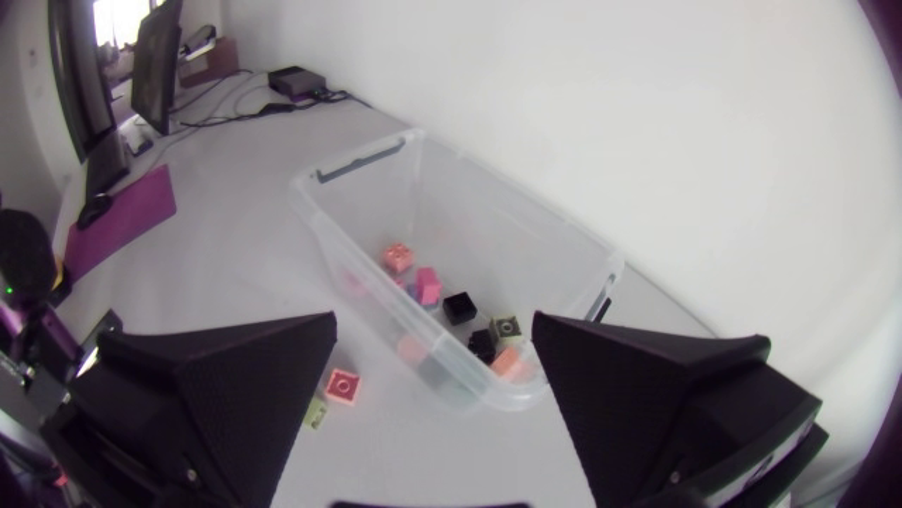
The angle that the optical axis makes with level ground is 47 deg.
